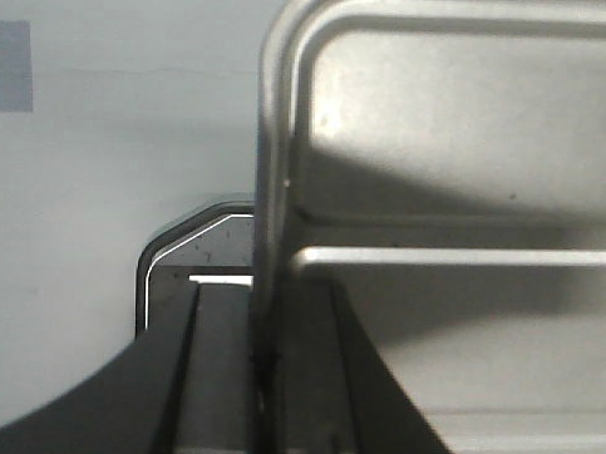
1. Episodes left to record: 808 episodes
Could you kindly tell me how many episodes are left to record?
808 episodes
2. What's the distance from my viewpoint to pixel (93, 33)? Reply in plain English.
Seen from the camera, pixel (93, 33) lies at a depth of 89.9 centimetres.
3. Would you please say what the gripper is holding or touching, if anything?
Its dark fingers are at the vertical edge of the pale object, but it isn't clear whether they are touching it.
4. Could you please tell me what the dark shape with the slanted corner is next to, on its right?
The pale object's raised vertical edge
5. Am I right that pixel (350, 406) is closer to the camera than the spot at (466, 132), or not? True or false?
true
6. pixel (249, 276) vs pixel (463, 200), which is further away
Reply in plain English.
Out of pixel (249, 276) and pixel (463, 200), the one further from the camera is pixel (249, 276).
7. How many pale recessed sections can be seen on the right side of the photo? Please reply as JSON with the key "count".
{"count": 2}
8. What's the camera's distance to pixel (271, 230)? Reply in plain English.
The range from the camera to pixel (271, 230) is 12.7 centimetres.
